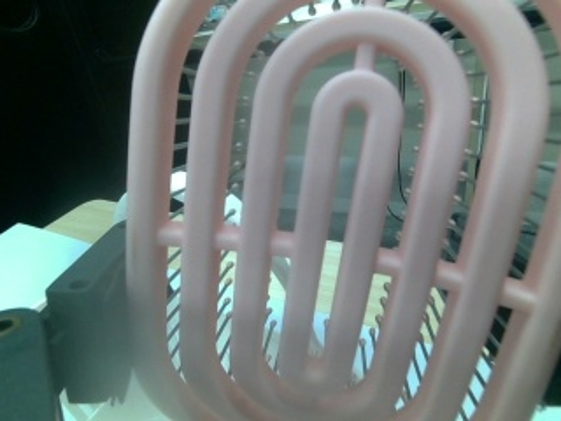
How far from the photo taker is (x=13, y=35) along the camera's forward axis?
1197 millimetres

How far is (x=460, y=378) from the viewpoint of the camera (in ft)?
0.220

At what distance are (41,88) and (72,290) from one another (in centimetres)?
151.3

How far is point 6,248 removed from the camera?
43.0 cm

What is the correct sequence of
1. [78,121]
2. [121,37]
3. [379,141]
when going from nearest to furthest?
[379,141], [121,37], [78,121]

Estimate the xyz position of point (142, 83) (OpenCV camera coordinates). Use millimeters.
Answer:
(-24, -22, 66)

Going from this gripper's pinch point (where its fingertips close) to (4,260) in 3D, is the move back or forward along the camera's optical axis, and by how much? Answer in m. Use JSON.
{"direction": "forward", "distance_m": 0.293}

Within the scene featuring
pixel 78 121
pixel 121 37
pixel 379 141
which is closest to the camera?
pixel 379 141

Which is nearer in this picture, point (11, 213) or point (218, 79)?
point (218, 79)

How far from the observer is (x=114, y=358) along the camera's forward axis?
7.3cm

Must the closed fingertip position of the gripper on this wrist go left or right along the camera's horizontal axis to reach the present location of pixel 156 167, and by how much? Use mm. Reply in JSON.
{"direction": "left", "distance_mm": 28}

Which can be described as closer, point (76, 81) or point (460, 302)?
point (460, 302)

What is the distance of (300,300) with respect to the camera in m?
0.067

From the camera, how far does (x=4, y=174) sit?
1202 millimetres

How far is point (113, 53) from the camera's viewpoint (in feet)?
4.011

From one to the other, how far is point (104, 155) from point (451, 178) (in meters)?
1.538

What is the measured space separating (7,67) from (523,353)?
1.530m

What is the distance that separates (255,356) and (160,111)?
48 millimetres

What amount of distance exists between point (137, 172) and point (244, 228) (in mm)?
22

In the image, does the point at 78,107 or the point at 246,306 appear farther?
the point at 78,107

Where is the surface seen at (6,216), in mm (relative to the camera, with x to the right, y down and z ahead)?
(-900, 20, 1215)

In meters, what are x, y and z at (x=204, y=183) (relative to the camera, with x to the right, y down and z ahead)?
(-0.013, -0.005, 0.066)

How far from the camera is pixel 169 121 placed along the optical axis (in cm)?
6.9

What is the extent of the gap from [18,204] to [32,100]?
0.355 metres

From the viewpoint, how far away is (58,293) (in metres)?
0.064

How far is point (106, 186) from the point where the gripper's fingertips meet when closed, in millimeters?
1547

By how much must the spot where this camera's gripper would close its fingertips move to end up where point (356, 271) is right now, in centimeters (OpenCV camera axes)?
(0.7, 0.4, -4.7)
